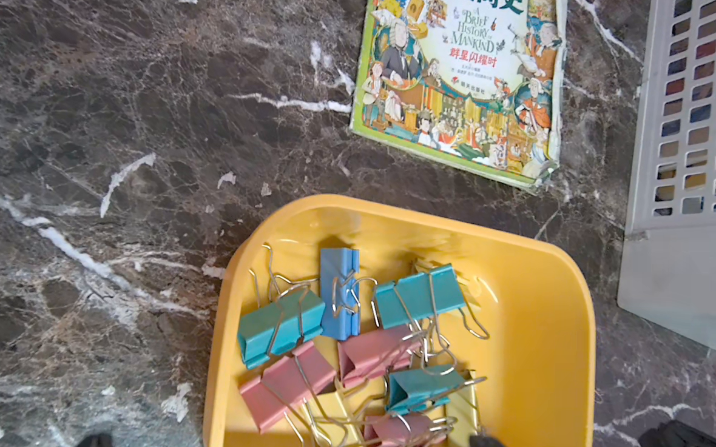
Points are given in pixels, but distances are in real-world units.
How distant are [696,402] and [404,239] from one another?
42.7 cm

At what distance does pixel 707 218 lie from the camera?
39.4 centimetres

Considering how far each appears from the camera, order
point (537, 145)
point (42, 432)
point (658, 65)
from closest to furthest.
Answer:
1. point (42, 432)
2. point (537, 145)
3. point (658, 65)

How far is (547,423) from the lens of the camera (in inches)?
11.74

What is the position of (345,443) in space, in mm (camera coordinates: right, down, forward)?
(-9, 121, 240)

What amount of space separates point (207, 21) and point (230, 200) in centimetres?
10.0

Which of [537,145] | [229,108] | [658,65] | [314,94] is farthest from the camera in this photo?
[658,65]

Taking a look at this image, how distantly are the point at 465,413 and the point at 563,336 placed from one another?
82 millimetres

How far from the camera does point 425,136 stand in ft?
1.000

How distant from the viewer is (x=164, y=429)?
7.97 inches

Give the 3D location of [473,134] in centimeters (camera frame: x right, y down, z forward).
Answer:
(8.3, -6.2, 32.7)

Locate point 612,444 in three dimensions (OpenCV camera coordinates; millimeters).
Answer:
(222, 186, 407)

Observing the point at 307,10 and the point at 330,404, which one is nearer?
the point at 330,404

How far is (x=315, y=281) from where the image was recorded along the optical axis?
0.827 ft

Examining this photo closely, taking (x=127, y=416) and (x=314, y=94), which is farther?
(x=314, y=94)

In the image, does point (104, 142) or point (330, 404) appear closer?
point (104, 142)

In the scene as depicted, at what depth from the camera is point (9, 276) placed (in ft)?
0.554

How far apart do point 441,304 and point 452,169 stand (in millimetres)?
106

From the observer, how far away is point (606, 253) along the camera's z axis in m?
0.421

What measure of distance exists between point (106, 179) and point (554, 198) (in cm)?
35.3

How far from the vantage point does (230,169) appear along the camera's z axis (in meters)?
0.232

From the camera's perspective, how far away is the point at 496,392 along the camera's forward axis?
0.325 meters

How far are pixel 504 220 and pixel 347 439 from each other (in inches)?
8.03
